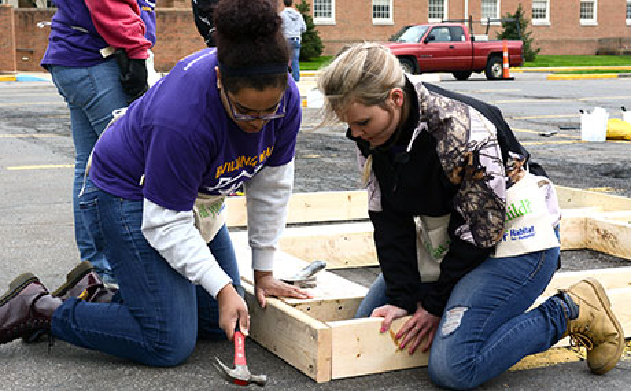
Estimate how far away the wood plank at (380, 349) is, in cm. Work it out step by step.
Endpoints: (331, 366), (428, 353)
Real size ≈ 38.0 cm
Size in the image = √((428 - 331)² + (366 - 353)²) = 98 px
Focal length ≈ 890 px
Distance from the camera = focal length × real size / size in the image = 890 × 38.0 / 98 = 345.1 cm
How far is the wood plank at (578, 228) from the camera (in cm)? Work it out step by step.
Endpoints: (561, 213), (602, 213)
Real size ≈ 26.2 cm
Size in the image = 602 - 561 = 41 px
Distance from the camera = focal length × real size / size in the image = 890 × 26.2 / 41 = 568.7 cm
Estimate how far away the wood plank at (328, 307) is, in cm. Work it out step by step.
Endpoints: (294, 306), (362, 299)
Real size ≈ 30.0 cm
Size in the image = √((362 - 294)² + (306 - 299)²) = 68 px
Distance from the camera = focal length × real size / size in the image = 890 × 30.0 / 68 = 392.6 cm
